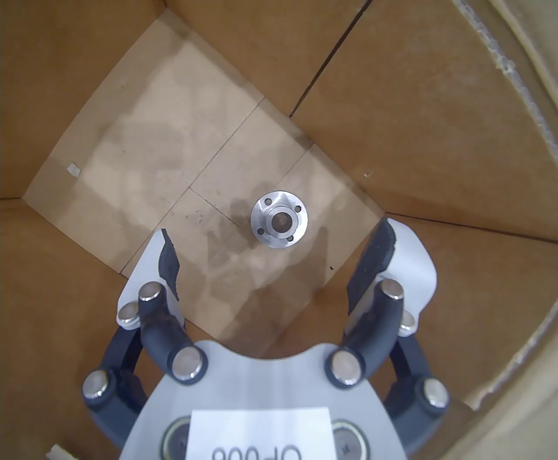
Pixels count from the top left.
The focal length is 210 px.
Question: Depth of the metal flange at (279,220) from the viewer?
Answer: about 8.0 inches

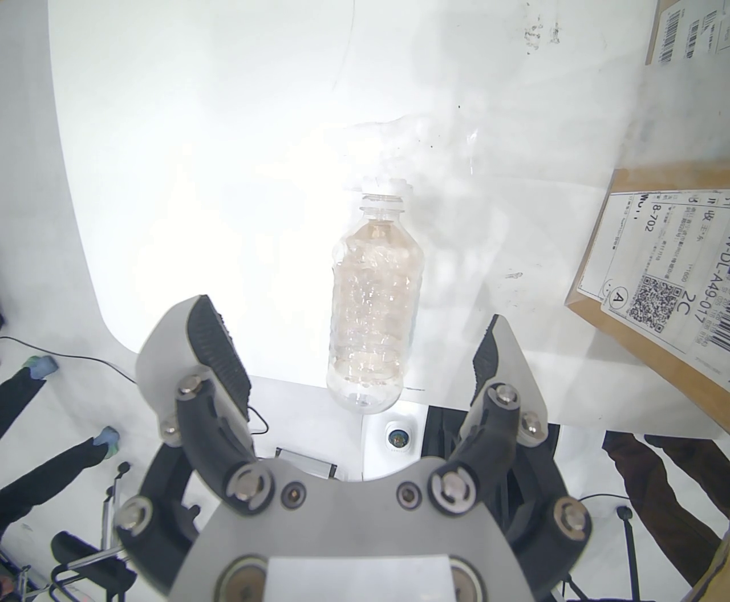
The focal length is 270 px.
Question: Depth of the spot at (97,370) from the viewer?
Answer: about 48.7 inches

